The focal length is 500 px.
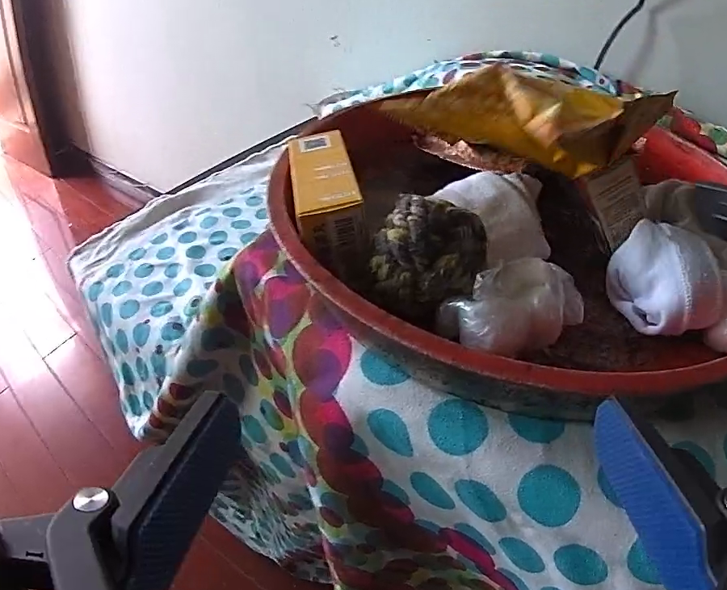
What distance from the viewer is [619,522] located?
0.152 meters

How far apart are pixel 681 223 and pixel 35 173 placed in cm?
233.3

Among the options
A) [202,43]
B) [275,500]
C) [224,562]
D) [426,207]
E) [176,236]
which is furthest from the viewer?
[202,43]

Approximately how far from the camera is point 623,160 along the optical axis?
0.222m

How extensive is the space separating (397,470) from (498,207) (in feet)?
0.440

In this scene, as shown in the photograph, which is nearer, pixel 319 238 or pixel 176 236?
pixel 319 238

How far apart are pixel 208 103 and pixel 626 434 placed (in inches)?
43.51

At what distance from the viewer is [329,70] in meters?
0.764

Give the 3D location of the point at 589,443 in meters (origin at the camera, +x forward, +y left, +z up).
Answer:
(0.179, -0.089, -0.062)

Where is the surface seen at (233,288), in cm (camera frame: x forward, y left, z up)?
(29.2, 7.8, 0.3)

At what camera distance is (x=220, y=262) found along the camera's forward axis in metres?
0.510

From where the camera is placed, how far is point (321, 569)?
514mm

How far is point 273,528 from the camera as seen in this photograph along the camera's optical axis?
50.4 cm

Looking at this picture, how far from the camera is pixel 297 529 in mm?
423

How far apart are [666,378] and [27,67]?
2084 mm

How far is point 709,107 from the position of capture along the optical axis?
17.45 inches

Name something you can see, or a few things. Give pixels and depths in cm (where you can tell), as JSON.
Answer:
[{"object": "yellow paper bag", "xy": [528, 114]}, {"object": "green-brown yarn ball", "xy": [428, 248], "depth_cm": 20.1}, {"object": "dotted cloth", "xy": [505, 473], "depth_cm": 17.4}, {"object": "yellow box", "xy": [327, 199], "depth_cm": 21.9}, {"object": "round red tray", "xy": [342, 311], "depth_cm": 19.3}]
